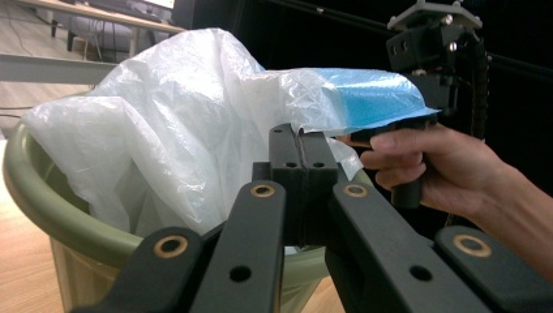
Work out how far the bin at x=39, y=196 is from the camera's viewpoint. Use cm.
10.6 cm
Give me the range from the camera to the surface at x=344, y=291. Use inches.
3.0 in
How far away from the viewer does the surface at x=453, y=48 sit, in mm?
219 mm
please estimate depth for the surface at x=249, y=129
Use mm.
161 mm
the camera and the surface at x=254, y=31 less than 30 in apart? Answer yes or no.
no
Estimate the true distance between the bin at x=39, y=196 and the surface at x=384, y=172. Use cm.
24.8 cm
